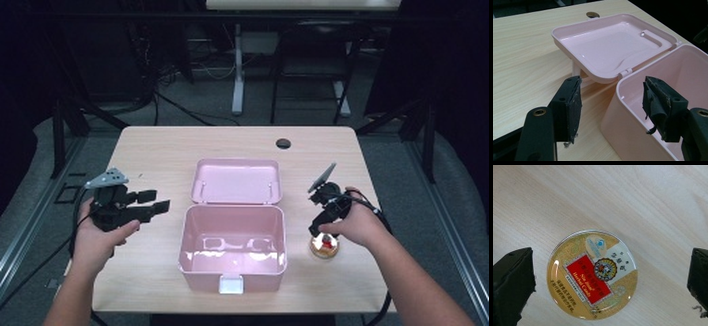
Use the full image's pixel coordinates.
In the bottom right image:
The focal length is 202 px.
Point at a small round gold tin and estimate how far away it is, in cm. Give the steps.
Location: (592, 274)
Endpoints: (548, 271), (636, 278)
Span in the image = sqrt((636 - 548)^2 + (278 - 271)^2) = 88 px
Physical span ≈ 6.7 cm
Distance from the camera = focal length * physical span / span in the image = 202 * 6.7 / 88 = 15.4 cm
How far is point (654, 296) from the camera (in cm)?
18.3
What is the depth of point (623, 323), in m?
0.185
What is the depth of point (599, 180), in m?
0.167
